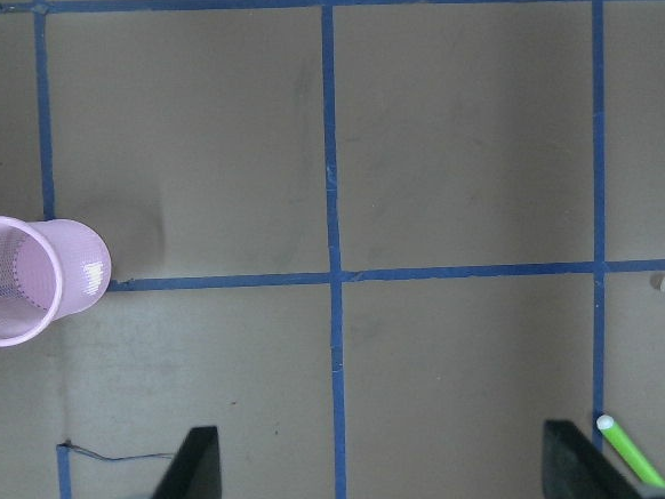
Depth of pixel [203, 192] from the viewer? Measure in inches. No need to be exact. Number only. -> 18
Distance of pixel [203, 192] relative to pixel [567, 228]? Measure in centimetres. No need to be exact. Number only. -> 32
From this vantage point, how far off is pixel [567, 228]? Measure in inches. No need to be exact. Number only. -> 19
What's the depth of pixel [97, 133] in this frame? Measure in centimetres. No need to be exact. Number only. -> 46
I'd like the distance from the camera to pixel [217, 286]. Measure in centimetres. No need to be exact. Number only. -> 47
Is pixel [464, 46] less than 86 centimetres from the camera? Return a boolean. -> True
